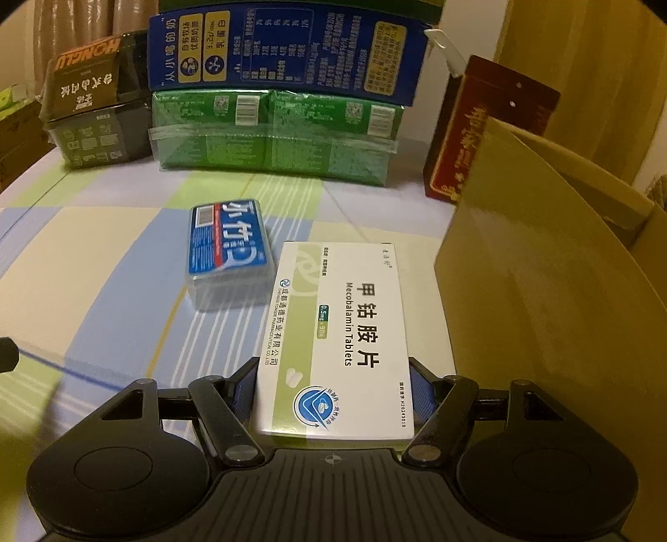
Prompt: Can you tell me which is farther away, the blue label near (225, 232) or the brown cardboard box near (552, 260)?
Response: The blue label

Prompt: The white Mecobalamin tablet box near (334, 371) width?
Response: 0.063 m

Prompt: How far is the blue label near (225, 232) from the brown cardboard box near (552, 260)?
Response: 0.184 m

